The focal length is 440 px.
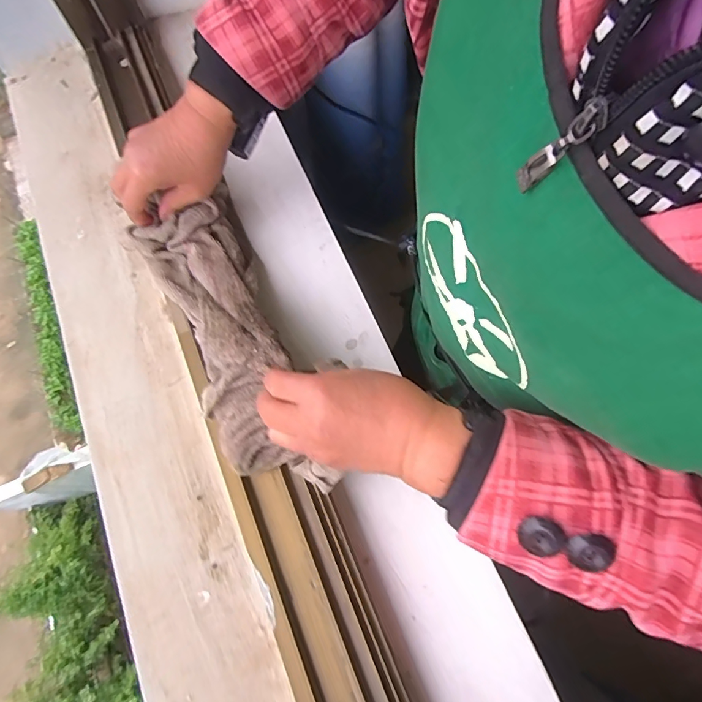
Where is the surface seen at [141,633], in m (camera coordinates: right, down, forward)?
(-0.165, 0.222, 0.346)

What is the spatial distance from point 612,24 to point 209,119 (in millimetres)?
310

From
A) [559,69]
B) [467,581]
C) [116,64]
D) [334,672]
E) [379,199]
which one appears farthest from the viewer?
[379,199]

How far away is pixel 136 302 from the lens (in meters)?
0.44

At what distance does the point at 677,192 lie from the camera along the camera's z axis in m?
0.13

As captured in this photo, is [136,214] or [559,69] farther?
[136,214]

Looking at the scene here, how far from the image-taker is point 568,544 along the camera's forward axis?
234 mm

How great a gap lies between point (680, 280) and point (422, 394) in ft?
0.56

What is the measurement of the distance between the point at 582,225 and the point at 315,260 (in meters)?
0.33

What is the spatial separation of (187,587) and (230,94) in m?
0.39

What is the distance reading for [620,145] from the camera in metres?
0.13

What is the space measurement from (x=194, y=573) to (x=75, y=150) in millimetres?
483

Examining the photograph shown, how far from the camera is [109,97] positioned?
0.53 meters

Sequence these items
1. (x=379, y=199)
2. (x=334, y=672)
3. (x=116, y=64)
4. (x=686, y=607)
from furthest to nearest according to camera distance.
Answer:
(x=379, y=199)
(x=116, y=64)
(x=334, y=672)
(x=686, y=607)

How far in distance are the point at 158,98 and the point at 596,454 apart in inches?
22.46

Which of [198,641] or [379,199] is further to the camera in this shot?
[379,199]

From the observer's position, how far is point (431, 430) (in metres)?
0.27

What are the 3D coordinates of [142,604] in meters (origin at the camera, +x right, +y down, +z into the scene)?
(-0.167, 0.202, 0.353)

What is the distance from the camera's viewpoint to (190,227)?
0.41 m

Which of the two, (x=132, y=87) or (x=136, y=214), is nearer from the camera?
(x=136, y=214)

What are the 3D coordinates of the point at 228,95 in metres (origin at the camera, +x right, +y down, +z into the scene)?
(-0.096, -0.201, 0.346)

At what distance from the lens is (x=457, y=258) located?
0.750 feet

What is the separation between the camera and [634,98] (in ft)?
0.40
